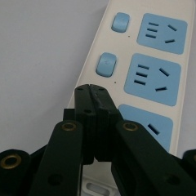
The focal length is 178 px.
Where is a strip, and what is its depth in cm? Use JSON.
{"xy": [100, 45], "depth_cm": 13.2}
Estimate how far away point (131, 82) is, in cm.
11.9
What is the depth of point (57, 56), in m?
0.165
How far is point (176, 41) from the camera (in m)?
0.131
